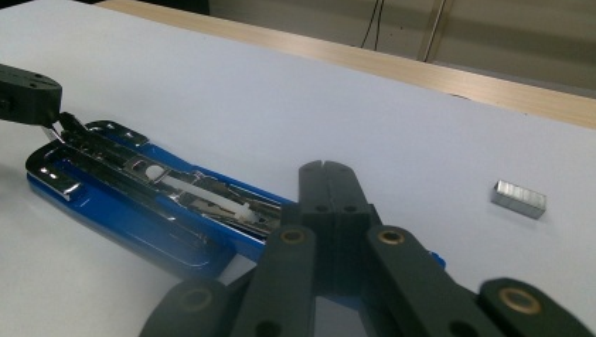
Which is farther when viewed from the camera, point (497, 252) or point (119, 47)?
point (119, 47)

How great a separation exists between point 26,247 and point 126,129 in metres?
0.08

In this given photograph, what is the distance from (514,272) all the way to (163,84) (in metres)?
0.27

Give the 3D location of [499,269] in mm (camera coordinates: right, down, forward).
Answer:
(94, 48, 144)

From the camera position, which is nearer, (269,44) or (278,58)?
(278,58)

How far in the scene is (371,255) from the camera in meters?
0.07

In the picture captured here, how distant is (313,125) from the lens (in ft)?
0.73

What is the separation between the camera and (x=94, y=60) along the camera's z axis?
28.8 cm

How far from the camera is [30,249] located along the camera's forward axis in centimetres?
14.5

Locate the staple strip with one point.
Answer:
(518, 197)

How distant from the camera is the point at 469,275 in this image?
14.1cm

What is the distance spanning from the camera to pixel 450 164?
194 millimetres

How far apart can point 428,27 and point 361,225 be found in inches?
53.90

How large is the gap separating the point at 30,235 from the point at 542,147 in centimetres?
30.9

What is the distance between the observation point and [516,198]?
6.57 inches

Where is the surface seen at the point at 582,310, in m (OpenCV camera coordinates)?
(0.121, 0.061, 0.131)

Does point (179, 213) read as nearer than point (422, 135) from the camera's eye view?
Yes

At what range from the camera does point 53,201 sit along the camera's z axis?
16.3cm
